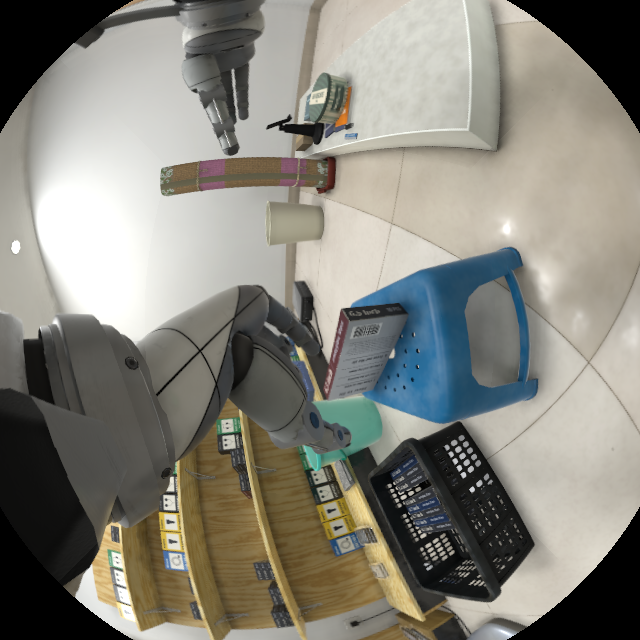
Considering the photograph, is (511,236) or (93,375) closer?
(93,375)

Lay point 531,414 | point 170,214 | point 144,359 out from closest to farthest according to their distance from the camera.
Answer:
point 144,359, point 531,414, point 170,214

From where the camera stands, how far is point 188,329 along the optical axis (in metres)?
0.066

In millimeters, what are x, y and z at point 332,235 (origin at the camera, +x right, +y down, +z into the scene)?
(61, -412, 1036)

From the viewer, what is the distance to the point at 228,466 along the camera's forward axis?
101.9 cm

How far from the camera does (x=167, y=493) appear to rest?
682mm

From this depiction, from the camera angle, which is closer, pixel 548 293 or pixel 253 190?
pixel 548 293

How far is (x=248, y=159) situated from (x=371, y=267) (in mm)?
711

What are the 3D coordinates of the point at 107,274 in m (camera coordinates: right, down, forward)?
(-1.837, -0.393, 1.280)

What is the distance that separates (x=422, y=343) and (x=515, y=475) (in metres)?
0.392

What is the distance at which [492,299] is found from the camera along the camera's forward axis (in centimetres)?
33.4

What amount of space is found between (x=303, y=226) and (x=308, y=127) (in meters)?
0.508

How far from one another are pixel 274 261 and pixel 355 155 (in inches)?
48.10

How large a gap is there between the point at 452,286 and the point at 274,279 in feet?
5.846

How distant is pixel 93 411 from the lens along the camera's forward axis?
0.024 meters

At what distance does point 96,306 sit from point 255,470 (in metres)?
2.054

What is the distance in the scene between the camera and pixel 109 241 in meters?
1.150

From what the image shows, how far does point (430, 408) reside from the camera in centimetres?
24.4

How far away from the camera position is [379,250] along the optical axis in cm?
68.5

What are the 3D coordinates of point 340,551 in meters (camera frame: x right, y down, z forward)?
(0.097, 1.090, 0.642)

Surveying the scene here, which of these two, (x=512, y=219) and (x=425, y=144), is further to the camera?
(x=425, y=144)

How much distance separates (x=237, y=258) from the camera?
5.495ft

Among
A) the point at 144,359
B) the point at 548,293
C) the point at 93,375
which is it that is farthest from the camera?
the point at 548,293
